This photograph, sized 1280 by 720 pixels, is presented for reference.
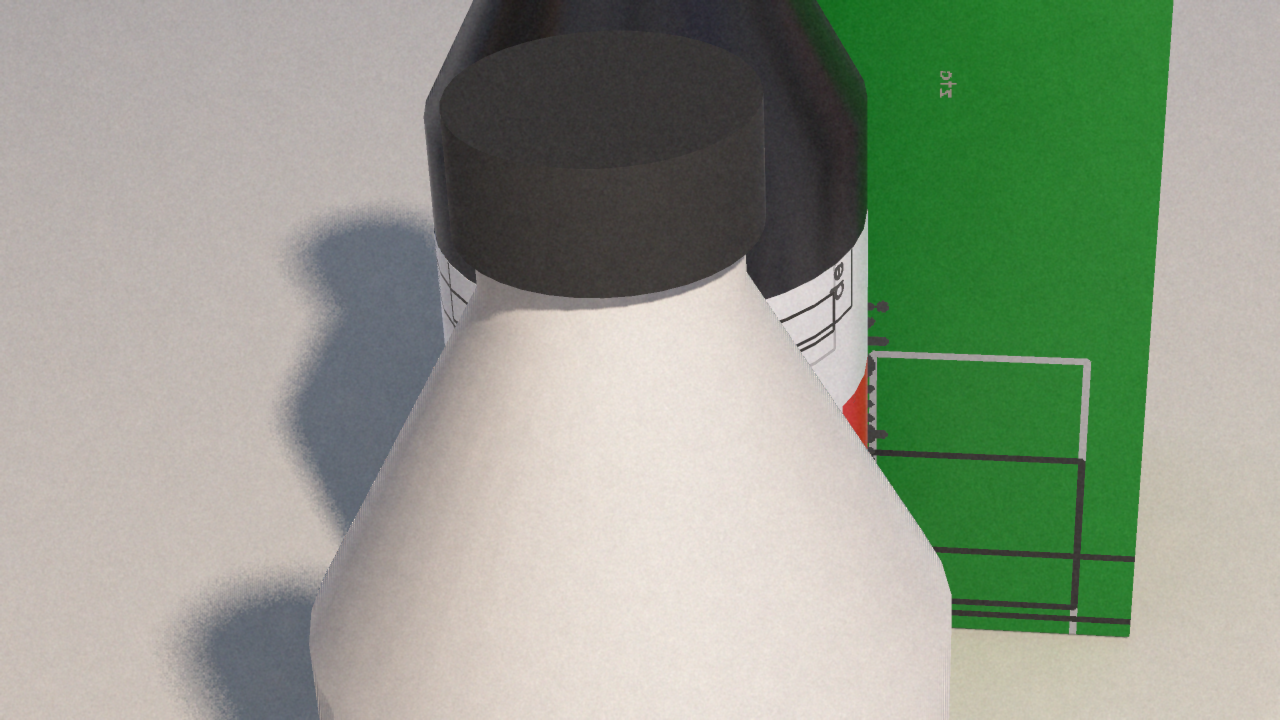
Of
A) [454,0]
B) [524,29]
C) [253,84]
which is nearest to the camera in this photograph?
[524,29]

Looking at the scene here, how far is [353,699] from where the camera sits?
24.9cm

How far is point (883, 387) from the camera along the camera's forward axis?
1.477 feet

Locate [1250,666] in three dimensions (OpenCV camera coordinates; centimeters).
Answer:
(11.1, 5.6, 46.2)

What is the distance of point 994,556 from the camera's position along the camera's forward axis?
46.5 cm

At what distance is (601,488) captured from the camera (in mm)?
234

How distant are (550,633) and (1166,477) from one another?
0.30 m

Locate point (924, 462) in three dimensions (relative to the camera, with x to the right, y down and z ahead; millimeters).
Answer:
(51, 18, 457)

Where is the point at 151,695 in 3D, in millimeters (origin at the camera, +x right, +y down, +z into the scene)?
(-90, 62, 469)

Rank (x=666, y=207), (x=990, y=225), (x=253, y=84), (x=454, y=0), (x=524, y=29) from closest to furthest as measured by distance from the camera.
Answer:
(x=666, y=207), (x=524, y=29), (x=990, y=225), (x=253, y=84), (x=454, y=0)

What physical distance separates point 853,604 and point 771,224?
11.7 cm

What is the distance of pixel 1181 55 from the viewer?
2.270ft

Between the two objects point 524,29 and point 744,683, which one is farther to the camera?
point 524,29

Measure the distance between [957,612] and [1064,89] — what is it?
109 millimetres

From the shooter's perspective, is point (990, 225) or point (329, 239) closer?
point (990, 225)

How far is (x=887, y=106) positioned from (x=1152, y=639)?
0.12 meters

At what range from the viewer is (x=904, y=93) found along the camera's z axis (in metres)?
0.42

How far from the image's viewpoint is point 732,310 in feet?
0.78

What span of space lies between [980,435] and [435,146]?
134mm

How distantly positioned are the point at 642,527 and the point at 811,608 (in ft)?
0.06

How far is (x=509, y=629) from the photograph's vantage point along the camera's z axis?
0.24 metres

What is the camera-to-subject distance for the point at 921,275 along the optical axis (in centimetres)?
43.8

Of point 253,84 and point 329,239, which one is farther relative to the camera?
point 253,84
